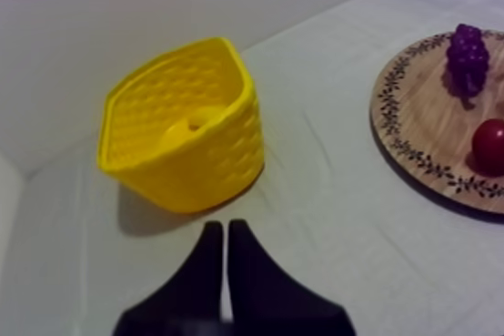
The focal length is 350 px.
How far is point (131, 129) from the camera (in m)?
0.492
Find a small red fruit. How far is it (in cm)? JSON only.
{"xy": [494, 143], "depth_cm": 25.2}
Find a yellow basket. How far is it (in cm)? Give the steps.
Position in the image: (187, 168)
Endpoints: (98, 164), (258, 104)
Apparent size = √((258 - 98)² + (164 - 104)²) = 171 px
Actual size ≈ 18.5 cm
Distance from the camera = focal length · actual size / apparent size = 350 · 18.5 / 171 = 37.9 cm
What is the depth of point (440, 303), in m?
0.226
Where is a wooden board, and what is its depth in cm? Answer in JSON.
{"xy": [424, 130], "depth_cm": 34.4}
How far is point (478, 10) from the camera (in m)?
0.447
